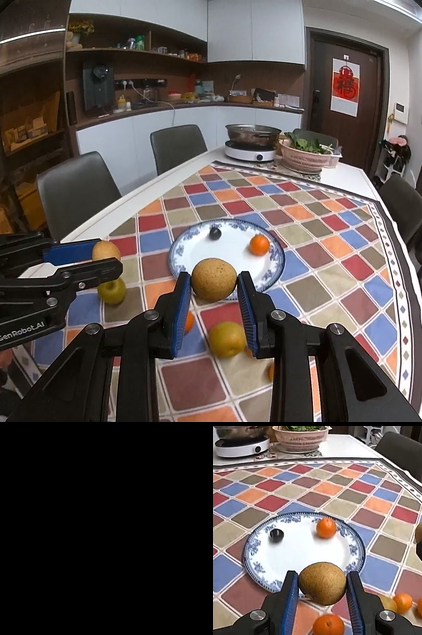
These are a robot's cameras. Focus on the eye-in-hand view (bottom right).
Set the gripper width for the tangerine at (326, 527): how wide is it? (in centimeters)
about 4.1 cm

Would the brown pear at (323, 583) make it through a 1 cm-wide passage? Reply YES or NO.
NO

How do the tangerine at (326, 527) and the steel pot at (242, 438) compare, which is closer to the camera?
the tangerine

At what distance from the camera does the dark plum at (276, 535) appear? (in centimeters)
about 37.7 cm

